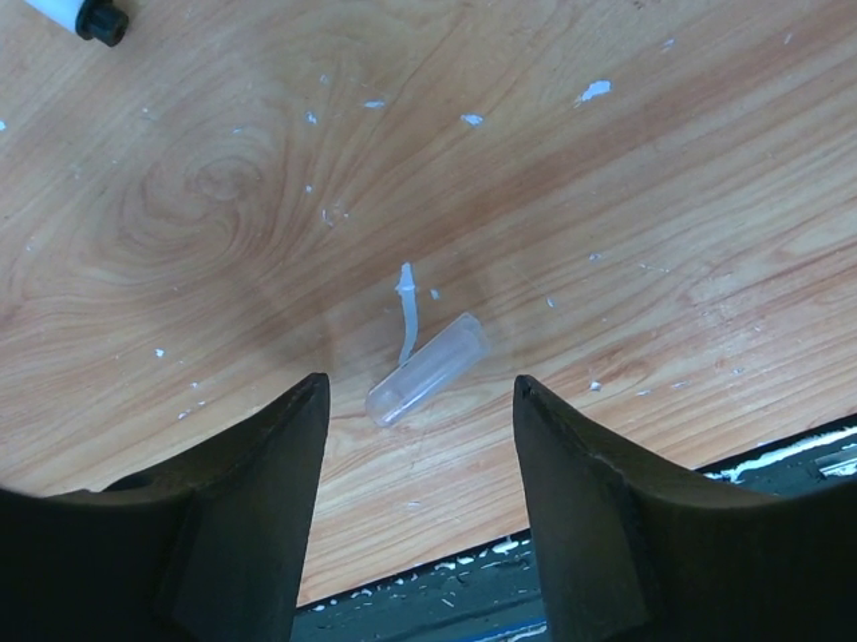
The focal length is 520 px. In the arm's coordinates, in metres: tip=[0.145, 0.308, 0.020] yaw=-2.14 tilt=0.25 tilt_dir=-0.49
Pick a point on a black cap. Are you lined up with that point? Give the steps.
Black cap: pixel (102, 23)
Going straight down, the gripper lands at: (402, 386)
Gap right in the image ≈ -0.055 m
Gap up in the image ≈ 0.091 m
Image right, in the arm's axes = (cos(yaw), sin(yaw)) = (cos(-2.14), sin(-2.14)) = (-0.539, -0.842)
Image up, in the arm's axes = (-sin(yaw), cos(yaw)) = (0.842, -0.539)
Move = gap right × image right + gap up × image up = -0.055 × (-0.539, -0.842) + 0.091 × (0.842, -0.539) = (0.106, -0.003) m
Goal = tip + move = (0.145, 0.308) + (0.106, -0.003) = (0.251, 0.305) m
Distance to move = √(0.106² + (-0.003)²) = 0.106 m
Lined up (within 0.02 m)? 0.106 ≥ 0.02, so no
